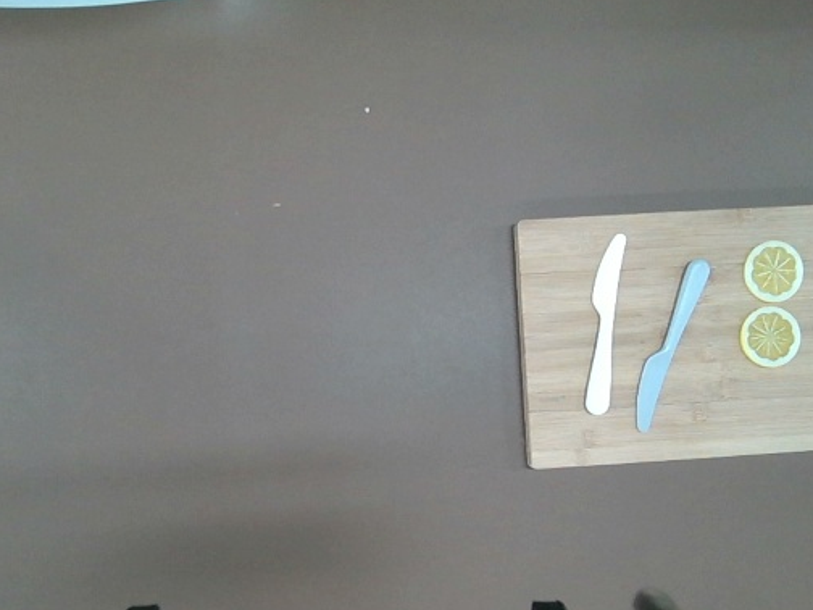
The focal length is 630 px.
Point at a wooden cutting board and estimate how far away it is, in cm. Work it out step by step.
Position in the image: (723, 405)
Edge pixels: (683, 212), (696, 456)
Apparent span = sqrt((696 - 683)**2 + (456 - 212)**2) = 244 px
Real span ~ 23.6 cm
Depth = focal length * real span / apparent span = 630 * 23.6 / 244 = 60.9 cm
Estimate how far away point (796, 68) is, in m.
0.608
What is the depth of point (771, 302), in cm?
59.9
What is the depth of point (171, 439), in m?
0.600
